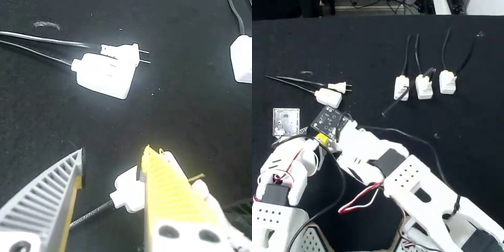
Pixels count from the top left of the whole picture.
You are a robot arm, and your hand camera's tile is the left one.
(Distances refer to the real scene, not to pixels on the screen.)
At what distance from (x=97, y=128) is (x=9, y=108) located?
0.248 ft

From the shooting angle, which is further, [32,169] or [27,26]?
[27,26]

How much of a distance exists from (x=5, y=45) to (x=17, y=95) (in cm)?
5.9

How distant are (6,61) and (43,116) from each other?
0.068 meters

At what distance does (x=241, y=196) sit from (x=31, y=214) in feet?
0.574

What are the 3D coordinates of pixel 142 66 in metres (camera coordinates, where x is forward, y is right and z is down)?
(0.242, 0.017, -0.059)

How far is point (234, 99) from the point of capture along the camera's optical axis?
244 millimetres

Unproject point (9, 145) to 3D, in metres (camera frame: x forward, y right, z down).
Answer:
(0.182, -0.091, 0.015)

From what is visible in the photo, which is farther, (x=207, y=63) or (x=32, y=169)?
(x=207, y=63)

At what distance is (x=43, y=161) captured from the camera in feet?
0.596

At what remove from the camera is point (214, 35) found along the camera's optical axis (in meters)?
0.280

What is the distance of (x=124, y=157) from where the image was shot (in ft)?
0.642

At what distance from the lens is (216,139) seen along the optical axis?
22.0 centimetres

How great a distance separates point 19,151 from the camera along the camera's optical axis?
182mm

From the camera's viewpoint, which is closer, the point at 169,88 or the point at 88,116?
the point at 88,116

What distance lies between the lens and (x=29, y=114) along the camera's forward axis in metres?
0.197

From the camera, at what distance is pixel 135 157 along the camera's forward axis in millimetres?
197

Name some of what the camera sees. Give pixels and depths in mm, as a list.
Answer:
- loose plug (123,51): 222 mm
